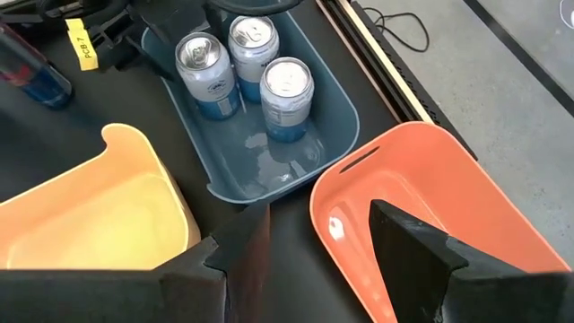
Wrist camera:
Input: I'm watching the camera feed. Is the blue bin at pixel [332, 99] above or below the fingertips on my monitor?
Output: above
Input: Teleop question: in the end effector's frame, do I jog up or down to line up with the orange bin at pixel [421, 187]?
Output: down
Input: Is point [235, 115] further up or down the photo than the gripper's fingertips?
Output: up
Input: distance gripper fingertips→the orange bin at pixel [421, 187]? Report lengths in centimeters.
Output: 35.0 cm
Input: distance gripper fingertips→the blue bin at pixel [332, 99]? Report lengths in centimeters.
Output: 27.4 cm
